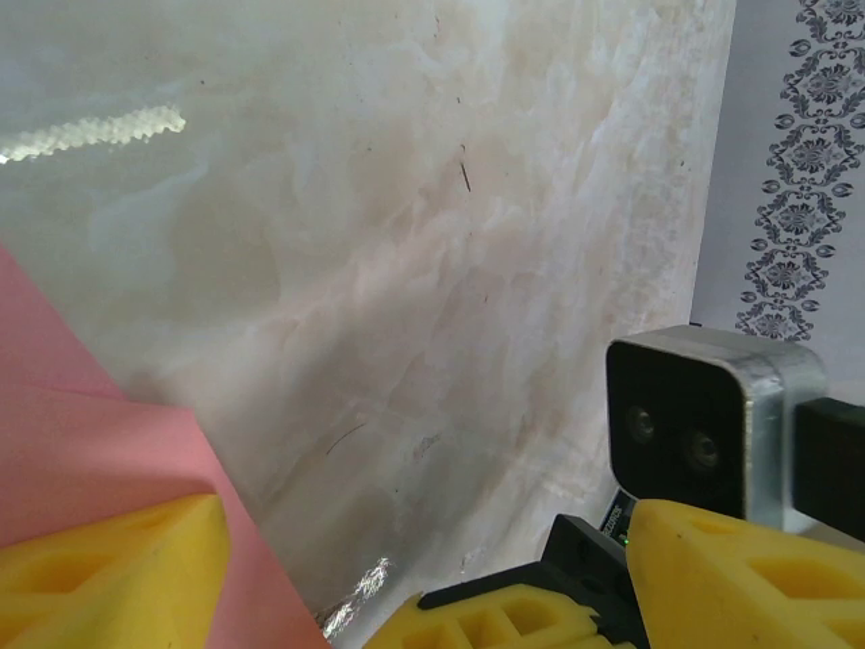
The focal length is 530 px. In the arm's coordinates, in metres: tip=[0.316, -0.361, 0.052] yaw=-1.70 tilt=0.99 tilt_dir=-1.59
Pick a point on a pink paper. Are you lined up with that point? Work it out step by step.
Pink paper: at (81, 446)
Spot straight below the gripper: (285, 456)
Gap right in the image ≈ -0.037 m
Gap up in the image ≈ 0.023 m
Image right, in the arm's axes = (cos(yaw), sin(yaw)) = (cos(-1.70), sin(-1.70)) = (-0.129, -0.992)
Image up, in the arm's axes = (-sin(yaw), cos(yaw)) = (0.992, -0.129)
Move = gap right × image right + gap up × image up = -0.037 × (-0.129, -0.992) + 0.023 × (0.992, -0.129) = (0.028, 0.034) m
Target = tip + move = (0.316, -0.361) + (0.028, 0.034) = (0.344, -0.327) m
Distance to move = √(0.028² + 0.034²) = 0.044 m
Lined up (within 0.02 m)? 0.044 ≥ 0.02, so no
